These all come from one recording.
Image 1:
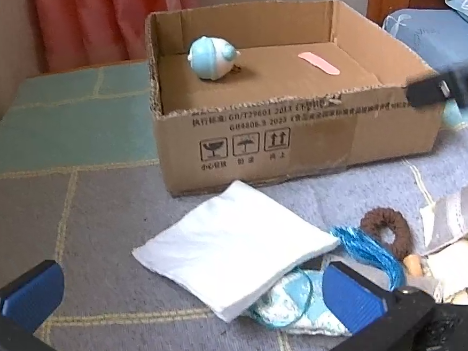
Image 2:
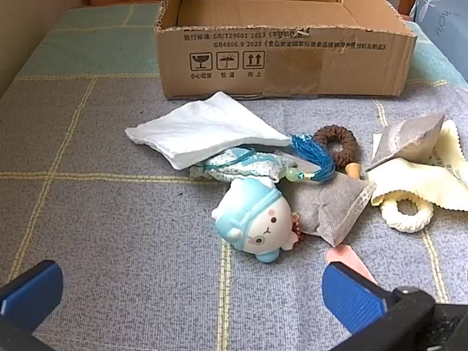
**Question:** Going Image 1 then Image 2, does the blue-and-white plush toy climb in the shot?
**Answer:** No.

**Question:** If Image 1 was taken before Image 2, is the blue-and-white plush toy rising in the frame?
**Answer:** No.

